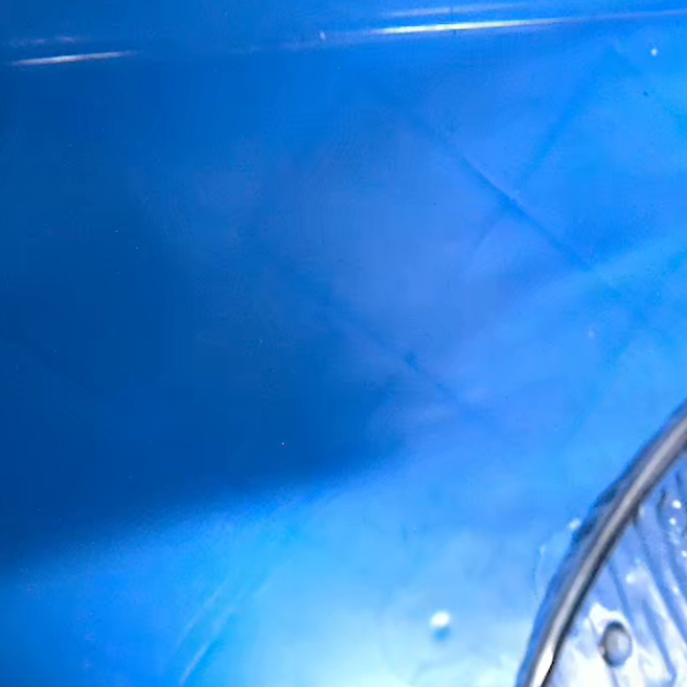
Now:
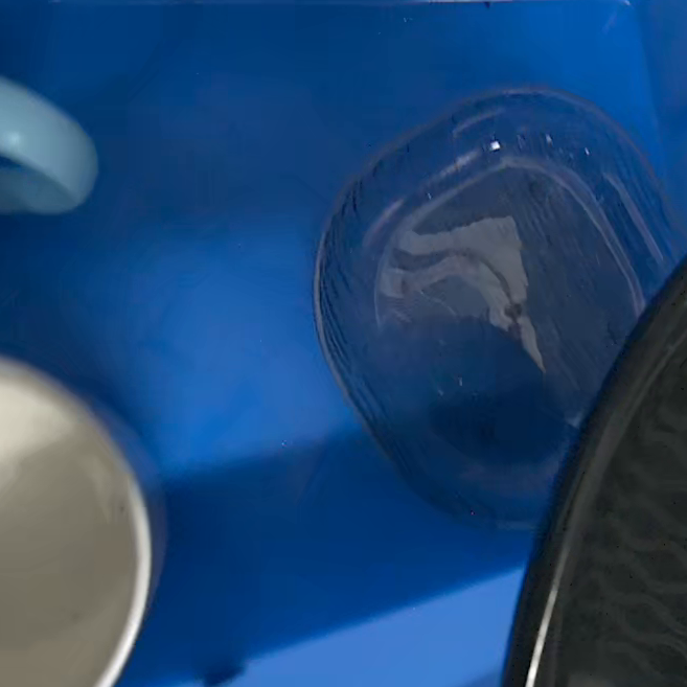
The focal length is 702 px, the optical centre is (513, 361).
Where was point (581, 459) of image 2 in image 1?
moved
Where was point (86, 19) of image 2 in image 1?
[52, 101]
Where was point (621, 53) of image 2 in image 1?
out of view
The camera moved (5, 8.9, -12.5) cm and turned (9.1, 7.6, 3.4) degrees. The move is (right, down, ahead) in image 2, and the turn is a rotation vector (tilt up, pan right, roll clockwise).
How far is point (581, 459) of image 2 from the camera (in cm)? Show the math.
Match in image 1: it moved, so can't triangulate
Depth ≈ 8.6 cm
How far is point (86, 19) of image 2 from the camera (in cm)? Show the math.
Match in image 1: (52, 101)
Lens distortion: small, but non-square pixels can throw off triangulation
Depth ≈ 23.5 cm
